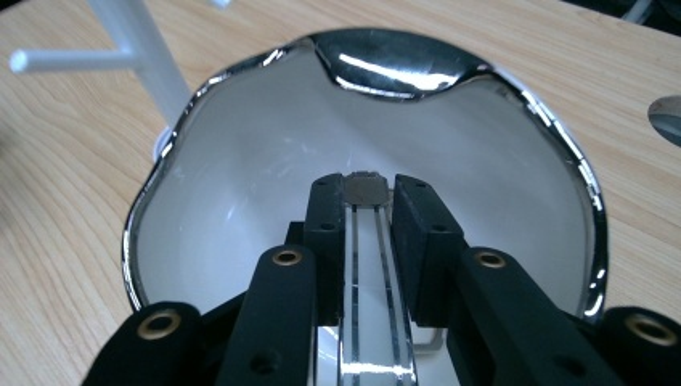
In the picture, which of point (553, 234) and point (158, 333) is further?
point (553, 234)

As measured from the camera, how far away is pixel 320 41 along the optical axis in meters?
0.09

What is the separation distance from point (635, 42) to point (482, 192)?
0.25 meters

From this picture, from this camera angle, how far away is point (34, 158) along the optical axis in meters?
0.24

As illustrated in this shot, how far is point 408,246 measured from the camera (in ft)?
0.28

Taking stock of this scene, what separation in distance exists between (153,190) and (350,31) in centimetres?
7.7

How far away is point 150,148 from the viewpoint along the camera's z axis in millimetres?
237

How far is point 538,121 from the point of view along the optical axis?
90mm

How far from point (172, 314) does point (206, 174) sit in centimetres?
7.8

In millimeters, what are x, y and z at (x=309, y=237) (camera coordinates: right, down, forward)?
(-7, 10, 78)

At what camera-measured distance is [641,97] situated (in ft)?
0.76

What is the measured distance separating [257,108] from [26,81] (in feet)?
0.94

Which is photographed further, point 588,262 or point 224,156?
point 224,156

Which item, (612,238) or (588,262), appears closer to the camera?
(588,262)

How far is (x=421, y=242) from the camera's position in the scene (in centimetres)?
7.7

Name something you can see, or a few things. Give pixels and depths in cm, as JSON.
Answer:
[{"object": "white dish", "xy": [241, 200], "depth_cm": 14.8}, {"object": "flat metal clip", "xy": [367, 190], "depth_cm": 12.5}]

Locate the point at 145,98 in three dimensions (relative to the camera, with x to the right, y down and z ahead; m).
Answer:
(-0.148, -0.071, 0.264)

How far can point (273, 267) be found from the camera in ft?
0.23
